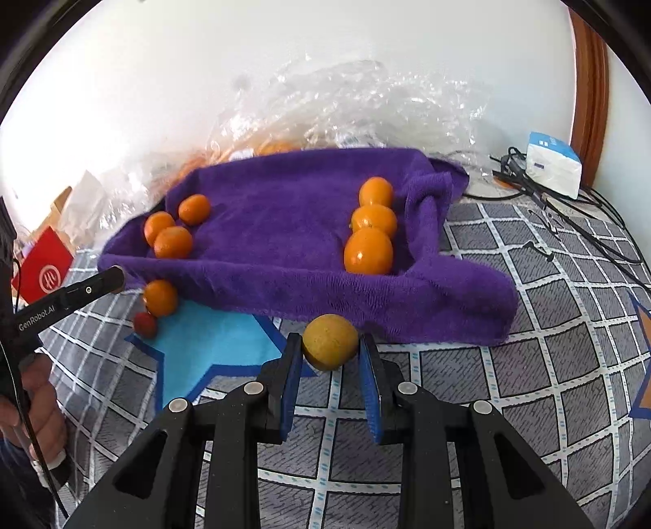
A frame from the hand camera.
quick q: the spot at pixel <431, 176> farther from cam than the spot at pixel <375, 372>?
Yep
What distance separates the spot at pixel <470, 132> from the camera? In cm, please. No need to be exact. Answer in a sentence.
The camera is 28 cm from the spot at pixel <470, 132>.
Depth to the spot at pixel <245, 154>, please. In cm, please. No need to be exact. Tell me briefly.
About 34 cm from the camera.
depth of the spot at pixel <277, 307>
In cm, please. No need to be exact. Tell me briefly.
Roughly 15 cm.
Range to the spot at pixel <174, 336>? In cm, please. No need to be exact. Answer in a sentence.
Its depth is about 16 cm.
